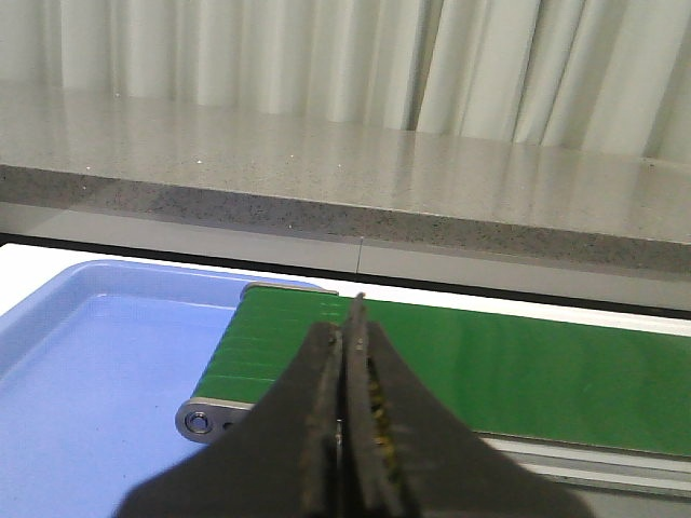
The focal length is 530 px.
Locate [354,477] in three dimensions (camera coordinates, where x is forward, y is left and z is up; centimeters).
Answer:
(7.4, -0.1, -3.4)

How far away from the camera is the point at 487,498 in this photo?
0.058 m

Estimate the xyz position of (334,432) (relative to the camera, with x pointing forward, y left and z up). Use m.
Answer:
(0.084, 0.002, -0.031)

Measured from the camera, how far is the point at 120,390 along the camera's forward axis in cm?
39.9

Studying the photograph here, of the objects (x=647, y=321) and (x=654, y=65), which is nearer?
(x=647, y=321)

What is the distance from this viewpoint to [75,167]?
0.613 m

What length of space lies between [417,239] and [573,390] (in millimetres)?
285

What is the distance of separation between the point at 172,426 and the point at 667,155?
3.642 ft

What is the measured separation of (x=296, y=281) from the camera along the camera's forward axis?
569 millimetres

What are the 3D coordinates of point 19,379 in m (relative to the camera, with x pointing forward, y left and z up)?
(0.399, 0.244, -0.108)

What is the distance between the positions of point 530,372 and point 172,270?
349 mm

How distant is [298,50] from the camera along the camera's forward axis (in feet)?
3.629

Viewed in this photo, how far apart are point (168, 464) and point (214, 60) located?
914mm

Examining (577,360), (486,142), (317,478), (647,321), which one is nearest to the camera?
(317,478)

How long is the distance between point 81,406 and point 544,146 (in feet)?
3.322

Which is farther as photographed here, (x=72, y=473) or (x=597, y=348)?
(x=597, y=348)

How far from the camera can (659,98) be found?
3.709 ft

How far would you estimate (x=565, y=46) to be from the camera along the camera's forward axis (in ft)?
3.632

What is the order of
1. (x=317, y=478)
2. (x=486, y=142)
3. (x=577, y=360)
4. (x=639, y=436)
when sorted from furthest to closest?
(x=486, y=142)
(x=577, y=360)
(x=639, y=436)
(x=317, y=478)

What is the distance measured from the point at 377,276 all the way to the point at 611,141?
0.816 metres

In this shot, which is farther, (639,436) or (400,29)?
(400,29)

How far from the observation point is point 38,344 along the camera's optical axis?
0.439m

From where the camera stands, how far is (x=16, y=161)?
612 millimetres
